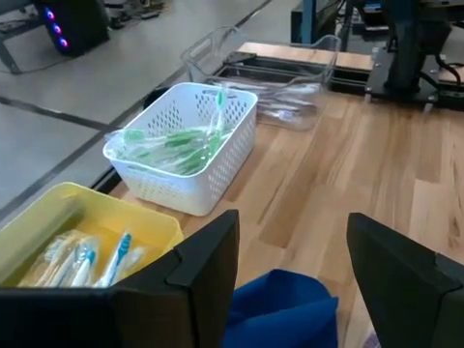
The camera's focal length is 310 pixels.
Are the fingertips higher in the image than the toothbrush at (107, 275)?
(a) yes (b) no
a
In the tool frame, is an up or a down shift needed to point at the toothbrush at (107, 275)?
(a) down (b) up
a
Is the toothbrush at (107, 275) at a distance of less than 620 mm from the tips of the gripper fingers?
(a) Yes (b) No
a
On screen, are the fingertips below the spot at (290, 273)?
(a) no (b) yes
a
